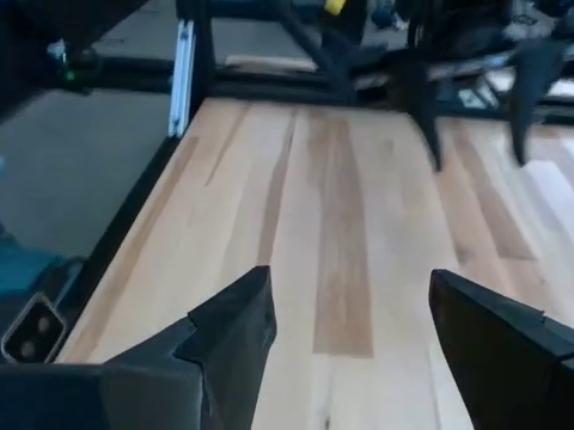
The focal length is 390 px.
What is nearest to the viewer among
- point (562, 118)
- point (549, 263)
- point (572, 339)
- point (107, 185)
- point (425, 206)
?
point (572, 339)

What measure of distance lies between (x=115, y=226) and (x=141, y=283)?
82 millimetres

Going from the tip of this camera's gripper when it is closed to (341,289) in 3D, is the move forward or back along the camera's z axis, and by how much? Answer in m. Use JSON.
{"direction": "forward", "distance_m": 0.228}

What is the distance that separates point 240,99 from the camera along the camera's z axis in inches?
23.66

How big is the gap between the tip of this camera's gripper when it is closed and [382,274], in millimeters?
254

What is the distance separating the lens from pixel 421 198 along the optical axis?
0.430m

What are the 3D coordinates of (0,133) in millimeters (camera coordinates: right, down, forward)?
(-1438, -413, 2067)

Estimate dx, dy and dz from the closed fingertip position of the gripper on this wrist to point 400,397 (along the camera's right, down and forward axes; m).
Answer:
(0.060, 0.109, 0.159)

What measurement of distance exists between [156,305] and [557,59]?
0.345 m

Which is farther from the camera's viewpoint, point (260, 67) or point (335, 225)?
point (260, 67)

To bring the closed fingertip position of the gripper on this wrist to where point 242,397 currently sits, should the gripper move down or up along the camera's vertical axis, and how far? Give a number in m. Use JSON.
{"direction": "down", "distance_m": 0.018}

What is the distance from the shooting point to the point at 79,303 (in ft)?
1.059

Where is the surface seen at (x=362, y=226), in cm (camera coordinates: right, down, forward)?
(7.9, 1.2, 39.6)

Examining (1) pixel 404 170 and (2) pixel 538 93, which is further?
(1) pixel 404 170

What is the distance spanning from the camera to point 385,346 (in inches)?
11.64

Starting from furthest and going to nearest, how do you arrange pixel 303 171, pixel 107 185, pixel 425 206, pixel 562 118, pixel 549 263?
pixel 107 185 → pixel 562 118 → pixel 303 171 → pixel 425 206 → pixel 549 263

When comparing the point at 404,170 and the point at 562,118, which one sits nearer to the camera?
the point at 404,170

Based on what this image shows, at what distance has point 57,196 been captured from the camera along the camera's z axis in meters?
1.724

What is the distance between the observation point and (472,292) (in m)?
0.083

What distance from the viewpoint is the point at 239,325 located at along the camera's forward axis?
0.248ft

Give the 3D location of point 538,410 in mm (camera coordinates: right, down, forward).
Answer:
(41, 32, 59)

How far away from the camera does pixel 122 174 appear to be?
6.054 feet

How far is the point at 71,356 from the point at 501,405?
0.304 meters

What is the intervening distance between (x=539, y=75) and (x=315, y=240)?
228 mm

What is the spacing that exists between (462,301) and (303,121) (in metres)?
0.497

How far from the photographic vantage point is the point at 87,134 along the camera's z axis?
207.9cm

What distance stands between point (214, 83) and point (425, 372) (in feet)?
1.618
